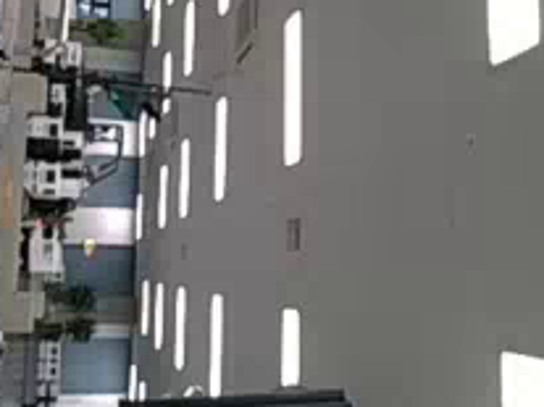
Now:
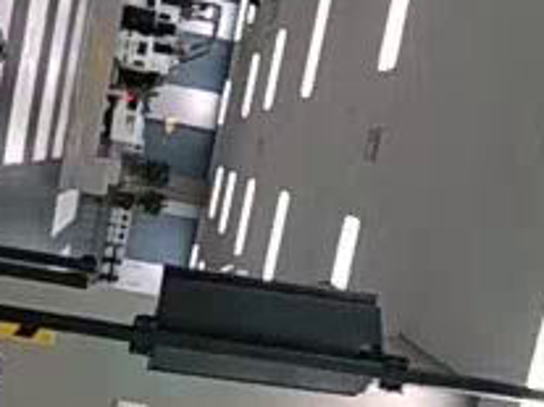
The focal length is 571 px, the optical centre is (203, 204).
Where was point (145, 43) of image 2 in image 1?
[53, 171]
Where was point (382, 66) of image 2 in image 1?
[288, 161]
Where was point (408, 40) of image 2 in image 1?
[308, 134]
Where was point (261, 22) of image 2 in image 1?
[163, 136]
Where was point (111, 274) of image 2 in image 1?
out of view
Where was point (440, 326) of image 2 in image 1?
[402, 406]
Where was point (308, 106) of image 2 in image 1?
[224, 208]
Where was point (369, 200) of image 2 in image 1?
[302, 291]
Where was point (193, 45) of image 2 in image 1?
[100, 166]
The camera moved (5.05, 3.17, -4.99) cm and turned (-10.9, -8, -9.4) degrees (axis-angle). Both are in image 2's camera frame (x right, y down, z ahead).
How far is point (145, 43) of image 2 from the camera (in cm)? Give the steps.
In image 1: (53, 171)
Lens distortion: small
Without the rotation = (53, 171) rotated by (10.9, 8, 9.4) degrees = (148, 44)
Shift in x = 148 - 145 = 3 px, too small to triangulate
Depth by eye: about 811.0 cm
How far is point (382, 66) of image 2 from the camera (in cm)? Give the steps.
In image 1: (288, 161)
Lens distortion: small
Without the rotation = (288, 161) rotated by (10.9, 8, 9.4) degrees = (391, 68)
Shift in x = 391 - 382 = 9 px, too small to triangulate
Depth by eye: about 428.2 cm
